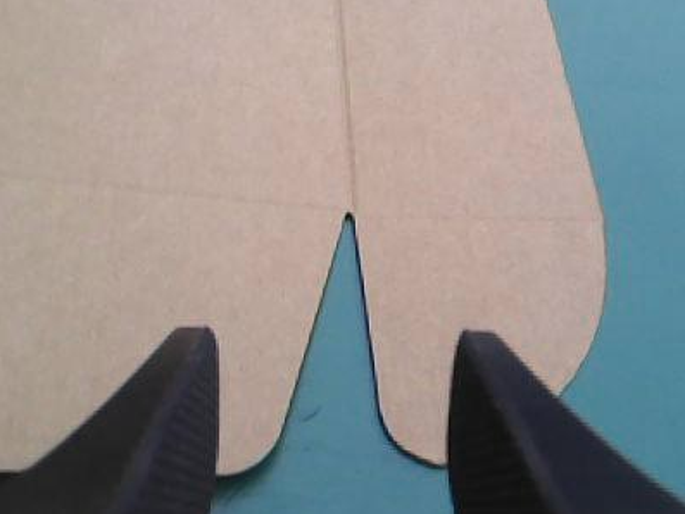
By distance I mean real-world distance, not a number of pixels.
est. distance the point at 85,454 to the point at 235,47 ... 29.0cm.
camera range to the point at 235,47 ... 35.5cm.
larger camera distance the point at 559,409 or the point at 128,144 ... The point at 128,144.
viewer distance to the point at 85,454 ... 8.6cm.
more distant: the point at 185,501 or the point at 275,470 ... The point at 275,470.
